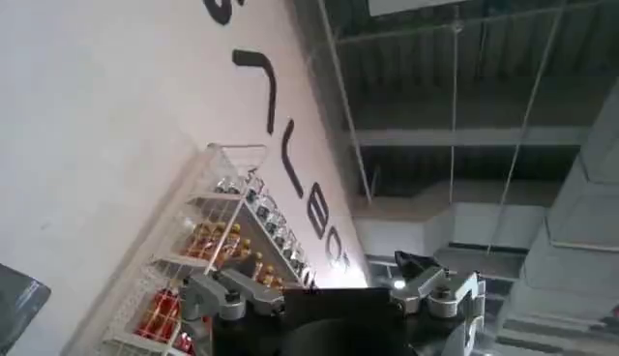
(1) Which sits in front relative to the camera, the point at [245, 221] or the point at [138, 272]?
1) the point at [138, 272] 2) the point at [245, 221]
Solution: 1
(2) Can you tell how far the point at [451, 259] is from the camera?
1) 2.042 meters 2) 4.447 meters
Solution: 2
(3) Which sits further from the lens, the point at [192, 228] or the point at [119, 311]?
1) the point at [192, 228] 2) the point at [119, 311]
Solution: 1
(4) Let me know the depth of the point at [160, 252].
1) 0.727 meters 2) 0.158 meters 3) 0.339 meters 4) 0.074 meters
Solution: 1
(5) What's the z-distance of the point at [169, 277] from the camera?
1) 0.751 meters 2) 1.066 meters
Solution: 1
